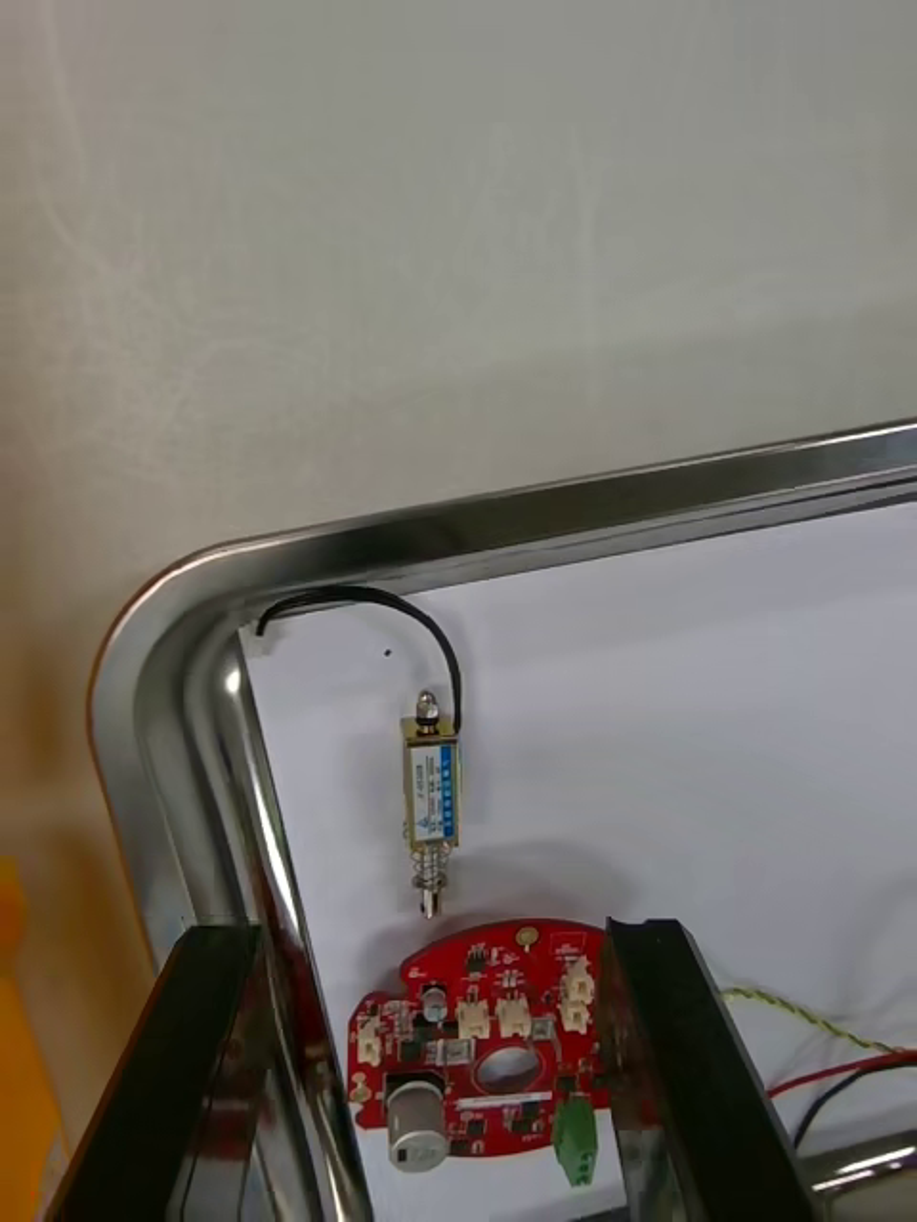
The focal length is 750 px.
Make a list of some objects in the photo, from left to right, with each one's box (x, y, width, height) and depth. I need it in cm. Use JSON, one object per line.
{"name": "silver metal tray", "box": [90, 422, 827, 798], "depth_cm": 17.3}
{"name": "white paper sheet", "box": [250, 506, 667, 716], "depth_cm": 21.0}
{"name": "red circuit board", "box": [348, 920, 261, 237], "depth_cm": 20.0}
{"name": "small metal solenoid", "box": [401, 691, 59, 227], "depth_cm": 18.4}

